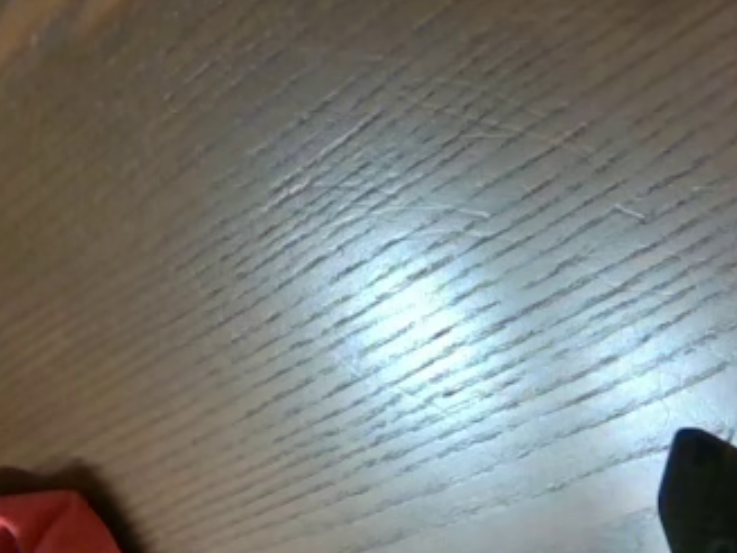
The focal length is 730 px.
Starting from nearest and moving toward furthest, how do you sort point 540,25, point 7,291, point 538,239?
point 540,25
point 538,239
point 7,291

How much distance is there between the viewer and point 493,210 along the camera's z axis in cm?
16.3

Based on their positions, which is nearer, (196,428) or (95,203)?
(95,203)

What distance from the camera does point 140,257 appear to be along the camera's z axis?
178 mm

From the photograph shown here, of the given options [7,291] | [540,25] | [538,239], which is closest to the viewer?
[540,25]

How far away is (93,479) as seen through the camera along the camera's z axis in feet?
0.714

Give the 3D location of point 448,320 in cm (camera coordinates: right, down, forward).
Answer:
(1.9, 1.0, 17.9)

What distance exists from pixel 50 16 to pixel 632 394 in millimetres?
161

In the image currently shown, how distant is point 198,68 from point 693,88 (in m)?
0.101

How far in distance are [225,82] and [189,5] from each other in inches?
0.69

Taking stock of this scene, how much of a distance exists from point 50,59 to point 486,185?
101 mm

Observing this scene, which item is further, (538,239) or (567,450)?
(567,450)

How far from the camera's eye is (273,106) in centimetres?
15.6

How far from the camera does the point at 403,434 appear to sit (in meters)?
0.197

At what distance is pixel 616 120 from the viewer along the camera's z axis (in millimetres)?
152

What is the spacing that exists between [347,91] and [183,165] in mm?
42

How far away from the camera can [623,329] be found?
0.575 ft

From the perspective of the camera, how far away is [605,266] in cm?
16.8

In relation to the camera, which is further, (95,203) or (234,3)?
(95,203)

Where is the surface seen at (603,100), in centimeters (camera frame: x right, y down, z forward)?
(4.7, -3.6, 15.0)

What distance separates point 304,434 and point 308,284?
4.7cm

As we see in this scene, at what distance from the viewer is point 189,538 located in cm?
22.5

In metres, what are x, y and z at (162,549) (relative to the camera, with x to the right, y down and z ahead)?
(-0.065, 0.086, 0.229)
